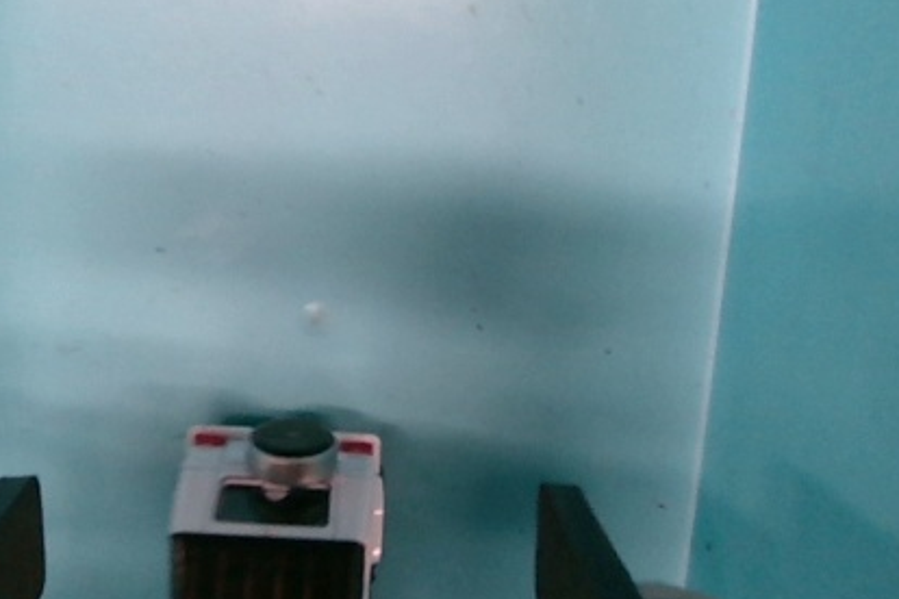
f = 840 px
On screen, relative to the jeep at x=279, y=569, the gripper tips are higher.
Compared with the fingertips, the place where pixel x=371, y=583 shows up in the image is lower.
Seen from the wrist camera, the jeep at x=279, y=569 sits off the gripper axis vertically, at 2.4 centimeters down.
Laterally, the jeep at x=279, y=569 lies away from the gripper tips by 0.5 centimeters left.
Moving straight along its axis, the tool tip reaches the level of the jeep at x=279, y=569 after 1.7 centimeters.
